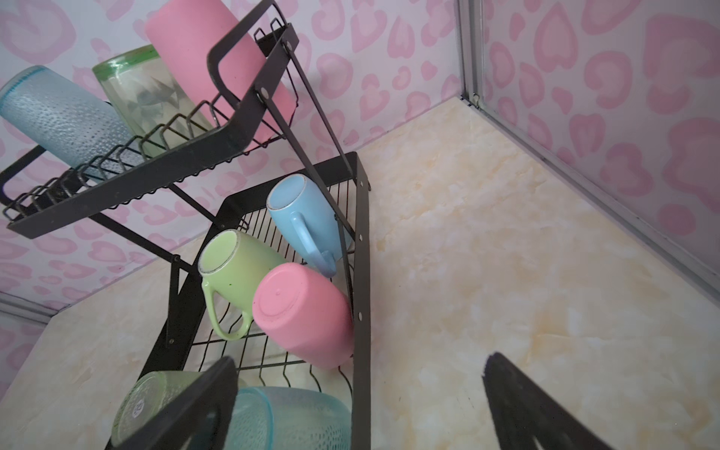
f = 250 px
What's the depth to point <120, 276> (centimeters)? 66.6 centimeters
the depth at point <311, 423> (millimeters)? 182 millimeters
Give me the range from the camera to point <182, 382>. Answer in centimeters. 24.6 centimeters
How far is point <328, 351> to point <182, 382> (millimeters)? 147 millimeters
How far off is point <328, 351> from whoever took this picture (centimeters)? 24.5 centimeters
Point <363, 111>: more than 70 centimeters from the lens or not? no
